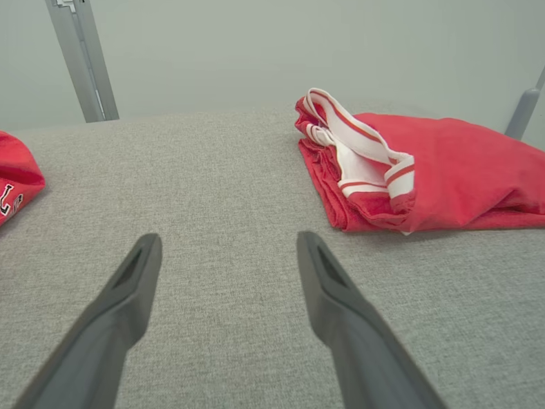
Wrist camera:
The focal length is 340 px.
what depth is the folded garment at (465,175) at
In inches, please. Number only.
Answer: 10.5
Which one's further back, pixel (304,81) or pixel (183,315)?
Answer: pixel (304,81)
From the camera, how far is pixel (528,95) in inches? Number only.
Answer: 35.2
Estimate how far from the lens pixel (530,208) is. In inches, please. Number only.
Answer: 10.3
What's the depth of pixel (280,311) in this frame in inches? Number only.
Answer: 7.5
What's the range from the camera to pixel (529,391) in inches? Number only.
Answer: 6.8
